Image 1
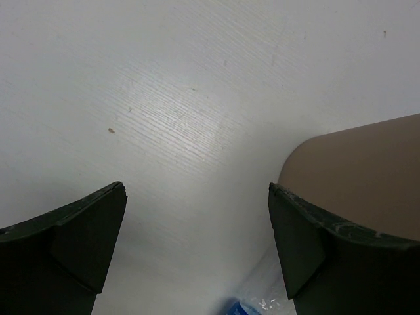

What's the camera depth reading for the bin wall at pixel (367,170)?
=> 19.9cm
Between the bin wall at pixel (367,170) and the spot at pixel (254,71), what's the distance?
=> 17.8cm
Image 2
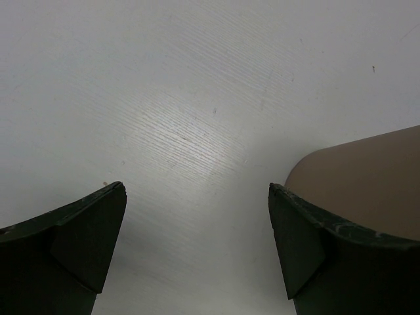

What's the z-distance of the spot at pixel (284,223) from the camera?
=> 11.9cm
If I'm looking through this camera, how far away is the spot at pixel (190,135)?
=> 30.8cm
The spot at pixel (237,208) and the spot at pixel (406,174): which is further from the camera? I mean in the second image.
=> The spot at pixel (237,208)
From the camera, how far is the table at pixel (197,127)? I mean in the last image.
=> 31.0cm
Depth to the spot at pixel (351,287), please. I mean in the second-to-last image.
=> 6.6cm
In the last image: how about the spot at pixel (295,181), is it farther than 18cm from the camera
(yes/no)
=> Yes
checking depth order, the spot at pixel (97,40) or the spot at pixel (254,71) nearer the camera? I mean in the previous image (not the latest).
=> The spot at pixel (97,40)
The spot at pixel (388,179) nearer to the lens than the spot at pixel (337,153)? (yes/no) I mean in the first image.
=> Yes
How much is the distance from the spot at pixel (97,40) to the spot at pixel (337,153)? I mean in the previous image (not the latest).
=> 26.7cm
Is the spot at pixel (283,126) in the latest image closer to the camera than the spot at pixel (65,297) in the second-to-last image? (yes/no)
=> No
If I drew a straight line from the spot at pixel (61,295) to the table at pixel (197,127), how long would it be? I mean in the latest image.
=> 24.4cm
